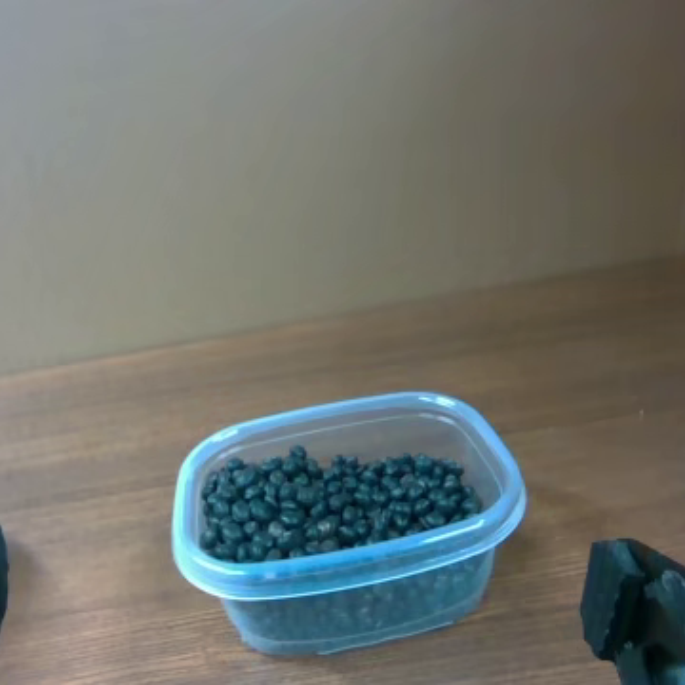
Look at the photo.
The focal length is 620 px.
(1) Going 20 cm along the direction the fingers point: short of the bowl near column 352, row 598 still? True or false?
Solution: False.
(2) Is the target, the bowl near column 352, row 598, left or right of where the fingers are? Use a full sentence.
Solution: The bowl near column 352, row 598 lies to the gripper's right.
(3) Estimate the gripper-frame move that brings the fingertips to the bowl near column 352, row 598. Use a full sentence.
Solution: Move the gripper 1.9 cm right, 13.6 cm down and 12.0 cm forward.
